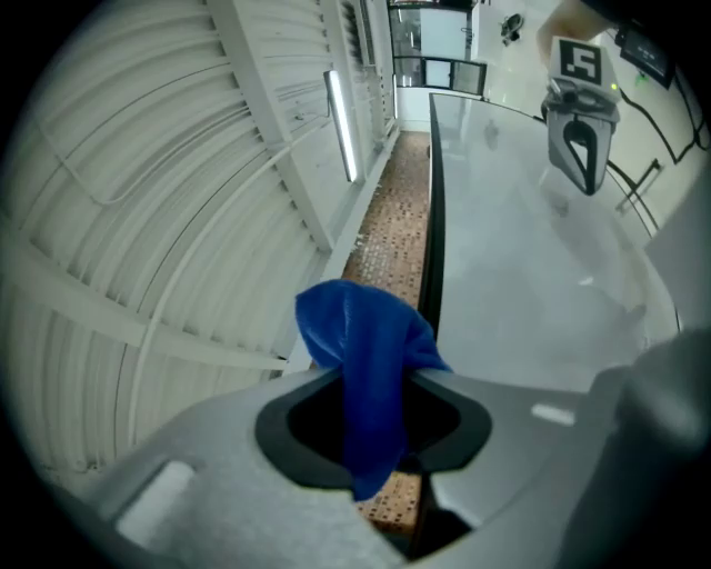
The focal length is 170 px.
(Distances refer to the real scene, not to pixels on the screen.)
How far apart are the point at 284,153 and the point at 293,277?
1239 millimetres

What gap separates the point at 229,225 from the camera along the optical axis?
1009 millimetres

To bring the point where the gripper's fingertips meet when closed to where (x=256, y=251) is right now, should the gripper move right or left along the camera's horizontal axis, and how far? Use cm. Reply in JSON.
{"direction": "left", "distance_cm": 94.4}

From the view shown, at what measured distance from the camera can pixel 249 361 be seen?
118.2cm

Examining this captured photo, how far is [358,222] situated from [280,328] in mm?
1746

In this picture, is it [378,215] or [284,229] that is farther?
[378,215]

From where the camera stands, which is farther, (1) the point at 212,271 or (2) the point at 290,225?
(2) the point at 290,225

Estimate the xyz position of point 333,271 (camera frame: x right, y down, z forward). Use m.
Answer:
(-0.367, -0.173, 2.017)

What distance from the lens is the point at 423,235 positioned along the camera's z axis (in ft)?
6.757

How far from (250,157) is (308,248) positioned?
1.162 meters

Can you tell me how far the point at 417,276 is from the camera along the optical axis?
1.792 metres

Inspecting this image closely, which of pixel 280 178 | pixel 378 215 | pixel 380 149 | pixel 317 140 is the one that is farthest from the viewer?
pixel 380 149

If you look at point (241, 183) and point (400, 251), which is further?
point (400, 251)

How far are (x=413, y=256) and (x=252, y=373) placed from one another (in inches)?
85.89

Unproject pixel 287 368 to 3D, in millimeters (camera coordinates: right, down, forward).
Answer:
(-810, 871, 1580)

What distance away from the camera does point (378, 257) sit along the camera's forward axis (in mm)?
1994

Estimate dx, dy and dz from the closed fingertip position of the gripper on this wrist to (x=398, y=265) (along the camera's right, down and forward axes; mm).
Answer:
(383, -293, 1788)

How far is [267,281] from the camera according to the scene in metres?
1.477

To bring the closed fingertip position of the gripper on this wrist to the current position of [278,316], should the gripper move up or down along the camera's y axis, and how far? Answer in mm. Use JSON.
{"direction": "down", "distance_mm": 274}

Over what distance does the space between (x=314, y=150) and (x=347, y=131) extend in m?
0.535

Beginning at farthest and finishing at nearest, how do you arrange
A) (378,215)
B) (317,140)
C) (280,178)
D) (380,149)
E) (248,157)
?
1. (380,149)
2. (378,215)
3. (317,140)
4. (280,178)
5. (248,157)

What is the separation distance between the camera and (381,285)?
1809 mm

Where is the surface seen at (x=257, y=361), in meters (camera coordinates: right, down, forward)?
(-0.944, 0.671, 1.268)

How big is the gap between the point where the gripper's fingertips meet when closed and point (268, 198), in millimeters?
1665

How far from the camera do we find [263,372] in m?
1.560

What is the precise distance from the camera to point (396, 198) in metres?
2.500

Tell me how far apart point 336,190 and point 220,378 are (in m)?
2.643
